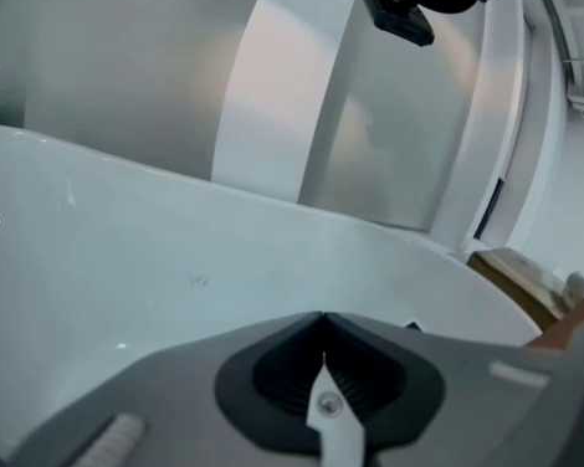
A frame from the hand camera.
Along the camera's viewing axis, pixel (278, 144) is 37.4 centimeters out.
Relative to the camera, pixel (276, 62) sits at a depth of 29.0 centimeters.
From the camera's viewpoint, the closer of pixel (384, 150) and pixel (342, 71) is pixel (342, 71).
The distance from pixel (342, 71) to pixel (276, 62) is 29.1 centimeters.
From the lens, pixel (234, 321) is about 43.4 centimeters away.
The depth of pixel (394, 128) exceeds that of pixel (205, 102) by 13.8 centimeters.
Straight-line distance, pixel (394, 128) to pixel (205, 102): 63.4 centimeters.
